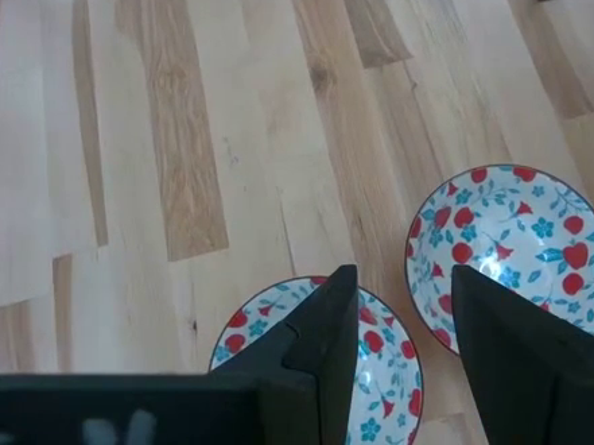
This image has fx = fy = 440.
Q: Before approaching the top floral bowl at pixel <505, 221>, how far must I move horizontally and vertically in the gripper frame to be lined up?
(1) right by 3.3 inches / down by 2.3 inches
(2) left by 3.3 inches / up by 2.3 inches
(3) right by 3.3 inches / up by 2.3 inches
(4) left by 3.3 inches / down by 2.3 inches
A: (1) right by 3.3 inches / down by 2.3 inches
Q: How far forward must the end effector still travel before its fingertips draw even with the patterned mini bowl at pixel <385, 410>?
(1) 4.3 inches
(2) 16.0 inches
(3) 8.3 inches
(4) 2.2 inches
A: (1) 4.3 inches
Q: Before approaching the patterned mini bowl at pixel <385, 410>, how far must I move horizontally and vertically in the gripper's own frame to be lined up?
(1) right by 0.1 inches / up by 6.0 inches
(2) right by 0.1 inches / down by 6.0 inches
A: (2) right by 0.1 inches / down by 6.0 inches
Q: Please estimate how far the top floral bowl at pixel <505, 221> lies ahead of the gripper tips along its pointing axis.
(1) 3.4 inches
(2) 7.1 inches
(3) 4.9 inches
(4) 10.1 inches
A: (2) 7.1 inches
